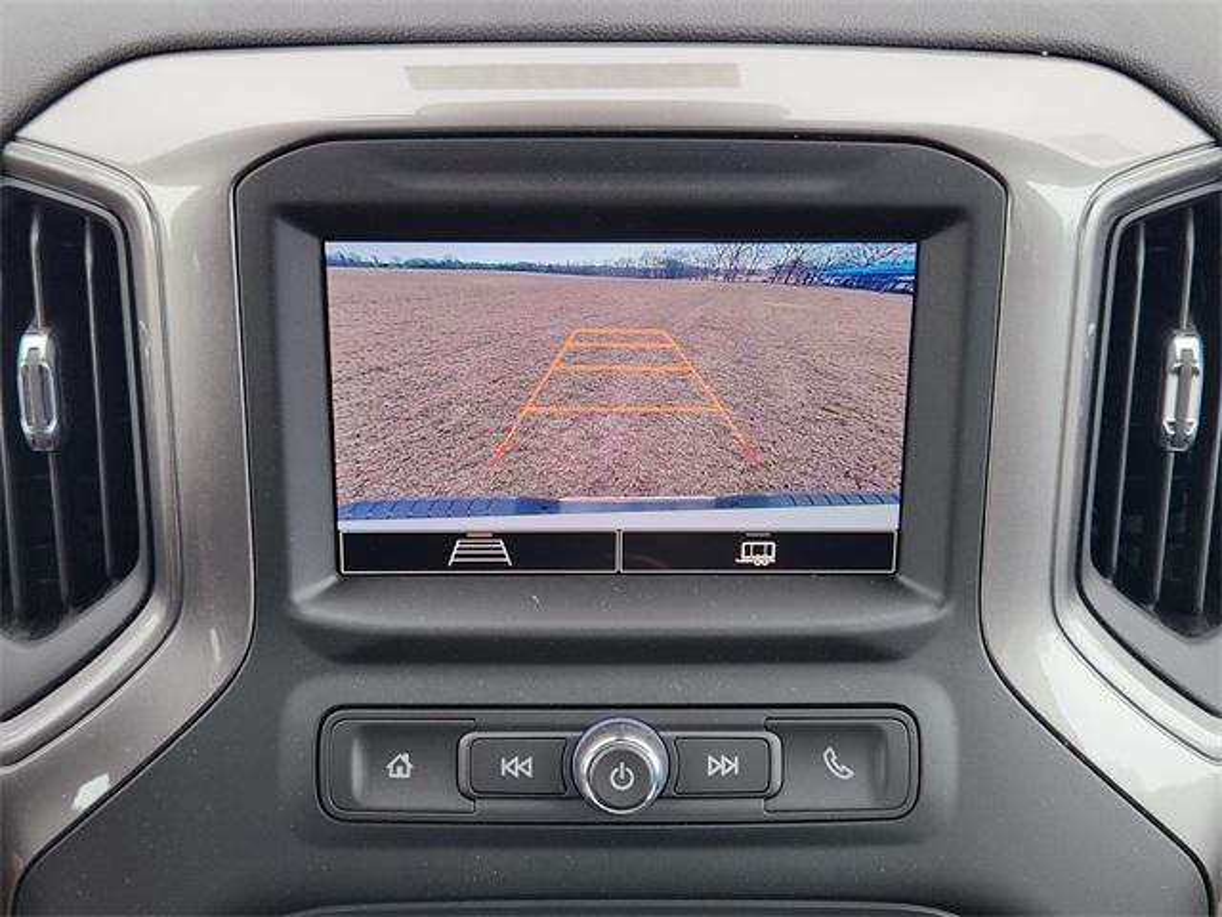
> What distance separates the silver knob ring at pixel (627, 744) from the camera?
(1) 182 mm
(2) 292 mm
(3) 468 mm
3
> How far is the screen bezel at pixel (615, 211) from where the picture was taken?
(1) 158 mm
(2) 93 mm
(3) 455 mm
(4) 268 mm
3
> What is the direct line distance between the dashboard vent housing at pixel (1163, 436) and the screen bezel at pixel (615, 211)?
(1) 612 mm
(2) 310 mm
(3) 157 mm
3
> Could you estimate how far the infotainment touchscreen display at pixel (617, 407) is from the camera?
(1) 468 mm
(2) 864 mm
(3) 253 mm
1
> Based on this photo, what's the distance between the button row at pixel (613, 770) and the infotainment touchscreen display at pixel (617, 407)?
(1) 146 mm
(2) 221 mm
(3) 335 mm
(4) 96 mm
4
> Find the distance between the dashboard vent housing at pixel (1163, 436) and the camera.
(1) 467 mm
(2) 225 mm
1
